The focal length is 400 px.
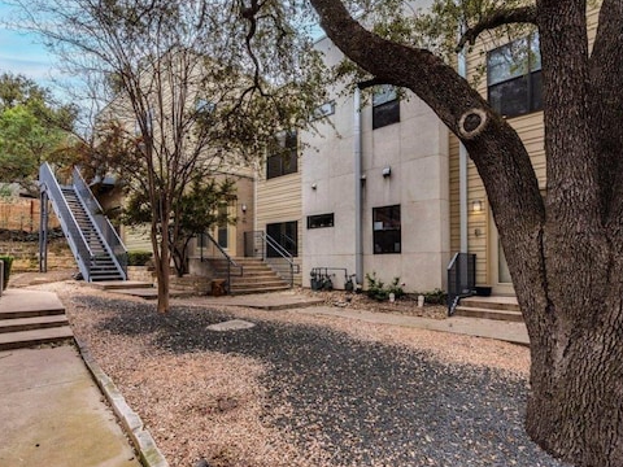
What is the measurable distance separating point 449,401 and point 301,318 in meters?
4.62

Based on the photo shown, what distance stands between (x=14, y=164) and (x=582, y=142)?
21.5 metres

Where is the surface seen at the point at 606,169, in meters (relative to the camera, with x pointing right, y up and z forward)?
(1.87, 0.41, 2.64)

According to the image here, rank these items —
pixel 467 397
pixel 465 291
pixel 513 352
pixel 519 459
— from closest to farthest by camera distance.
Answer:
pixel 519 459 → pixel 467 397 → pixel 513 352 → pixel 465 291

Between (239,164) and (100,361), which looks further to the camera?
(239,164)

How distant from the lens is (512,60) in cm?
864

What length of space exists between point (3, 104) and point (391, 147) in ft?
74.3

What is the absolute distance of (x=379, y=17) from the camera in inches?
302

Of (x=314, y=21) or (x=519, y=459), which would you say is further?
(x=314, y=21)

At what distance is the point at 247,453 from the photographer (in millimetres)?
2582

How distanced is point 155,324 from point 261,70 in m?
5.16

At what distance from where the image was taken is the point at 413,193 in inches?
388

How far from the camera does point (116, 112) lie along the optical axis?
7.82m

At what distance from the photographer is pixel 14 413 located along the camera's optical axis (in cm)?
332

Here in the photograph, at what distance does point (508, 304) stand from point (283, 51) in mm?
6453

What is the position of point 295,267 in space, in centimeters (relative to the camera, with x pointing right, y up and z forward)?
(-56, -113, 1309)

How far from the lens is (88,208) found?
14.5m

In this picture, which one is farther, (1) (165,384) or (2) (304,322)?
(2) (304,322)

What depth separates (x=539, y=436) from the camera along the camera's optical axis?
2.72 meters

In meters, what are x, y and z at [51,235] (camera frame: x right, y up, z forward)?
(-11.53, -0.08, 16.98)

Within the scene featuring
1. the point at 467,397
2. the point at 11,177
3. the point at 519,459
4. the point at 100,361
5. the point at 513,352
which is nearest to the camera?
the point at 519,459

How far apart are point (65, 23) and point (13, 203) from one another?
13743mm

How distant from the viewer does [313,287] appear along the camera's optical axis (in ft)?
38.7
